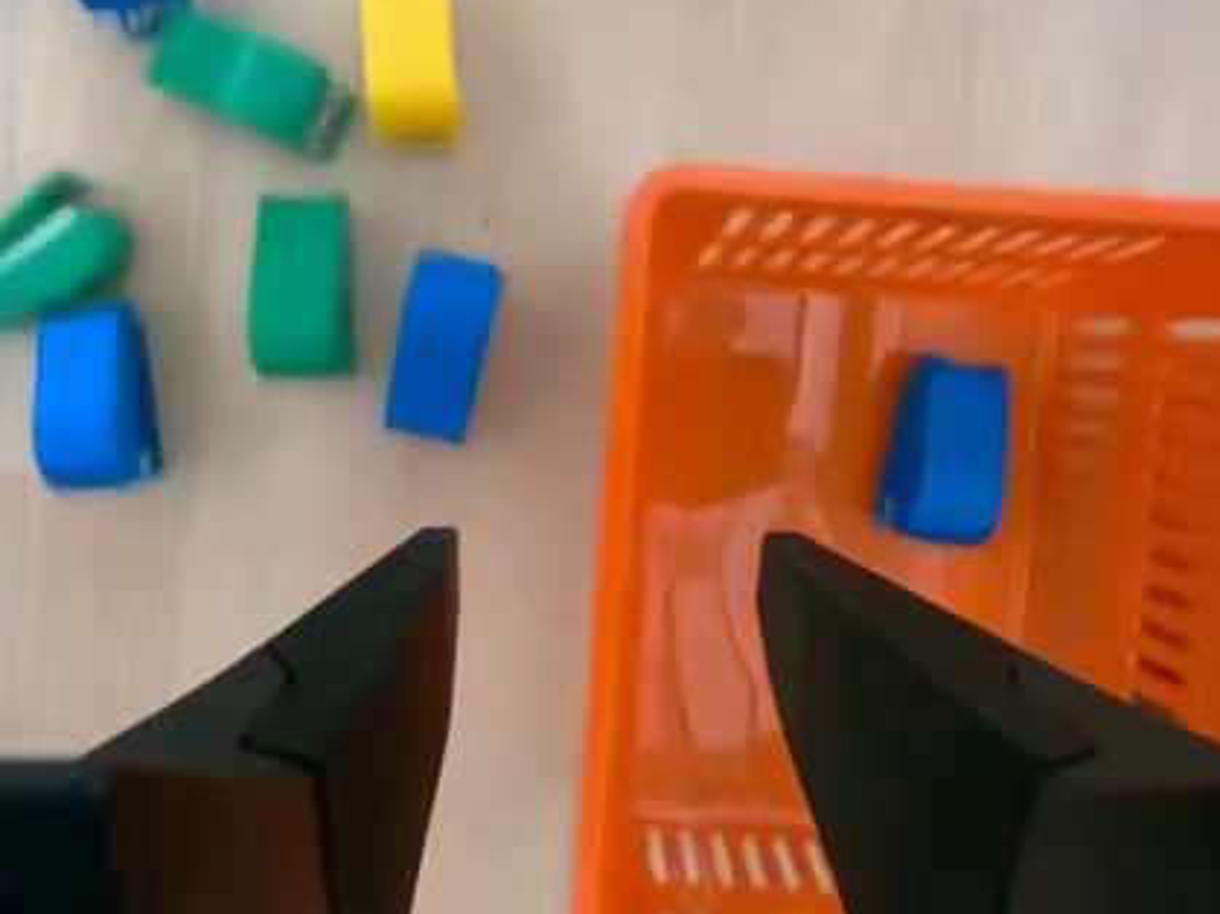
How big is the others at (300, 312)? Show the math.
True size ~ 3.7 cm
Opposite edges: (297, 197), (302, 377)
Apparent size = sqrt((302 - 297)**2 + (377 - 197)**2) = 180 px
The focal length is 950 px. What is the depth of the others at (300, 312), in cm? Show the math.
Distance from the camera = focal length * true size / apparent size = 950 * 3.7 / 180 = 19.5 cm
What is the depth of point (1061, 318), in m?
0.204
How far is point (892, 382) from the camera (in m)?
0.208
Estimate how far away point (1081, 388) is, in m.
0.202
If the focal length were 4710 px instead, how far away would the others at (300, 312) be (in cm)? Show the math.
Distance from the camera = focal length * true size / apparent size = 4710 * 3.7 / 180 = 96.8 cm
